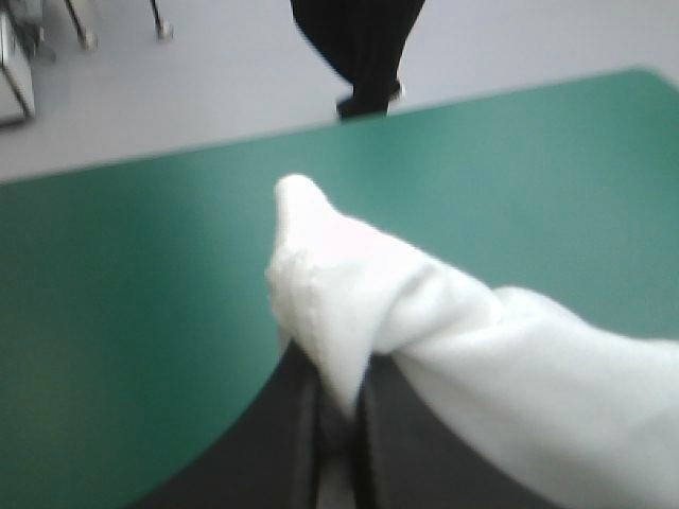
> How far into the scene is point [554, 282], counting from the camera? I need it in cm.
59.8 cm, roughly.
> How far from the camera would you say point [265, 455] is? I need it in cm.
Somewhere near 7.0 cm.
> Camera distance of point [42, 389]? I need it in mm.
Roughly 505 mm.
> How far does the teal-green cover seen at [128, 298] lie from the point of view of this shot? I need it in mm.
It's about 574 mm away.
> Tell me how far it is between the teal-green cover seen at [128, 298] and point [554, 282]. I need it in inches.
Somewhere around 18.6 in.
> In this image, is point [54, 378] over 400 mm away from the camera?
yes
